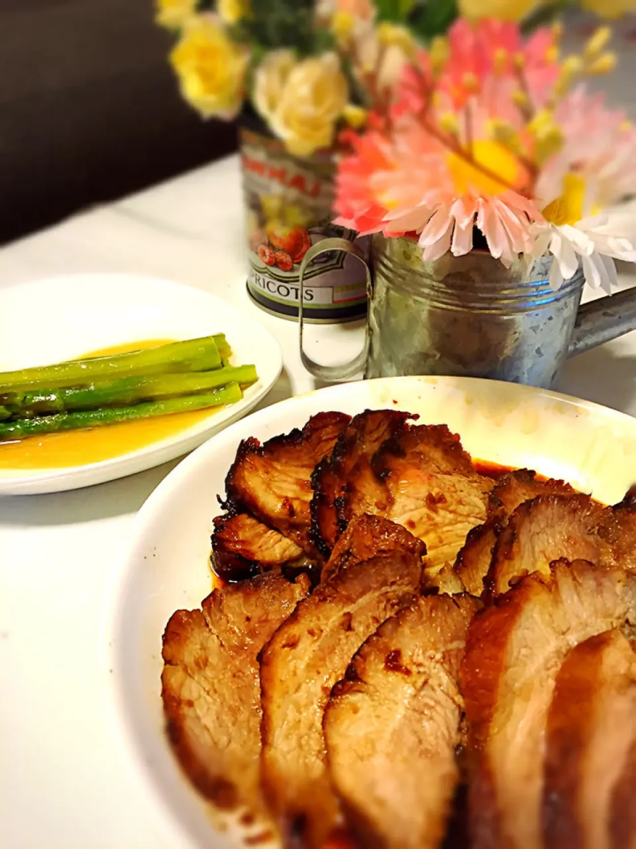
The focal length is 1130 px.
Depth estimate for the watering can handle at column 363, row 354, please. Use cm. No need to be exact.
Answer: 59 cm.
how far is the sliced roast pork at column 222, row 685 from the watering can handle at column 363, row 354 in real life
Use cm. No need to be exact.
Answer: 23 cm.
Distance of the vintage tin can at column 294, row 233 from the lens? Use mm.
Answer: 550 mm.
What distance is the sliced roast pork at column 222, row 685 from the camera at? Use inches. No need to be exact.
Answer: 17 in.
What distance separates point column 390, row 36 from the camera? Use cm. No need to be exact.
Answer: 35 cm.
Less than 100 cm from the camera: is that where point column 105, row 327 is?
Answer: Yes.
